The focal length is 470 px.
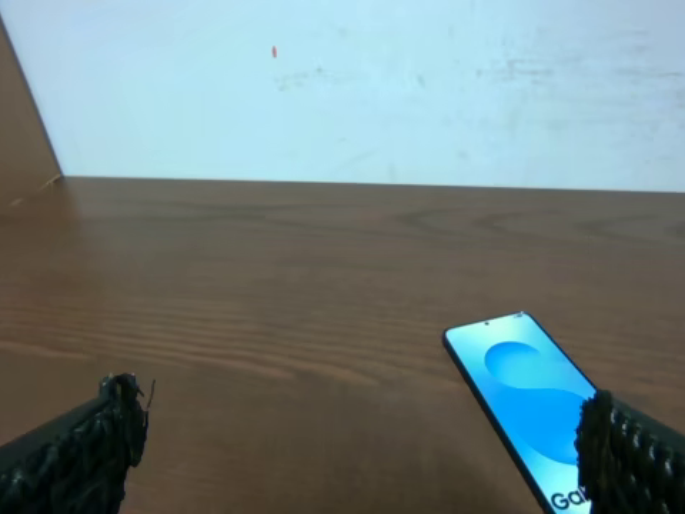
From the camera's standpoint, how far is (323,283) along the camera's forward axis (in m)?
0.429

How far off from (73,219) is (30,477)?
1.902 feet

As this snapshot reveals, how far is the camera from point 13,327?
0.396 m

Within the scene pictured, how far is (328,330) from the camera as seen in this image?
1.222 feet

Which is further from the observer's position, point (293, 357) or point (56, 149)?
point (56, 149)

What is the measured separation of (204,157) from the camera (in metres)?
0.640

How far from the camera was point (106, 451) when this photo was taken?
0.291 feet

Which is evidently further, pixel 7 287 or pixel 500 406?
pixel 7 287

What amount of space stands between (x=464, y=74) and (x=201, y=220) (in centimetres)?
34.9

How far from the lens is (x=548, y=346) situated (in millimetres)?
330

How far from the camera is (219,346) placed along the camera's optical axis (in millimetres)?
363

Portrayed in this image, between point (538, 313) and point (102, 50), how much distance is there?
0.594 meters

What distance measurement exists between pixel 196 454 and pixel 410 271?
0.796ft

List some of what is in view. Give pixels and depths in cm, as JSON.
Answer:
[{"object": "pale wall", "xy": [473, 86], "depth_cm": 53.4}]

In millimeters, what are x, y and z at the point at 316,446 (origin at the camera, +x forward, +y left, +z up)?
(281, 16, -114)

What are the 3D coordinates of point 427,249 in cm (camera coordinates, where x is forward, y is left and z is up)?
(47.3, -8.7, 0.8)

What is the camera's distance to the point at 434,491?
0.251 meters

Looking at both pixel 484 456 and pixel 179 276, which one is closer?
pixel 484 456
